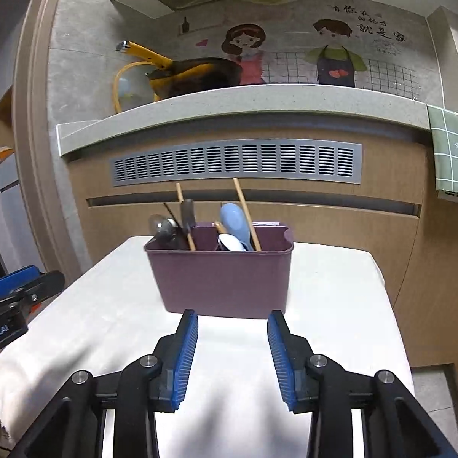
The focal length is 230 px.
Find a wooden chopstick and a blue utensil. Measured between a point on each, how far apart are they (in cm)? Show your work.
Wooden chopstick: at (252, 232), depth ≈ 31.9 cm
Blue utensil: at (231, 215), depth ≈ 32.2 cm
Difference in the image plane ≈ 3.8 cm
Depth difference = 32.2 - 31.9 = 0.3 cm
Distance = sqrt(difference in the image plane^2 + depth difference^2) = sqrt(3.8^2 + 0.3^2) = 3.8 cm
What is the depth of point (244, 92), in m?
0.352
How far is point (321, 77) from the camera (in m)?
0.699
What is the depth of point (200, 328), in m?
0.300
